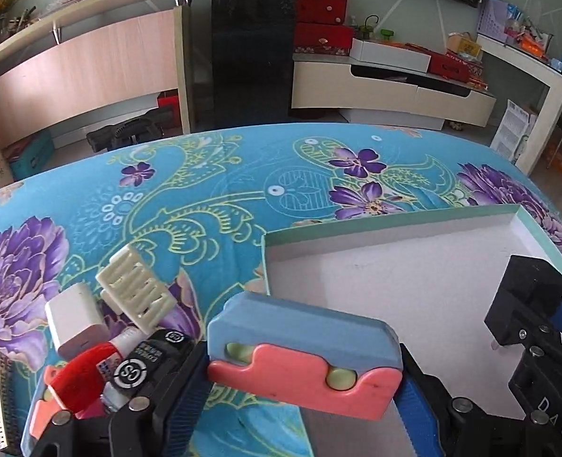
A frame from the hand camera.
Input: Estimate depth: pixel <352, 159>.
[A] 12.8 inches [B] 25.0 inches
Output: [A]
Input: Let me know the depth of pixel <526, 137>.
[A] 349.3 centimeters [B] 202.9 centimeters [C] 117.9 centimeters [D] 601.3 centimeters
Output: [C]
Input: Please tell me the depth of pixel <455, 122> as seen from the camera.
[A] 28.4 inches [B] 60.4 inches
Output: [B]
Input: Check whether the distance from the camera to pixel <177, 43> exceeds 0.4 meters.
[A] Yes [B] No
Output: [A]
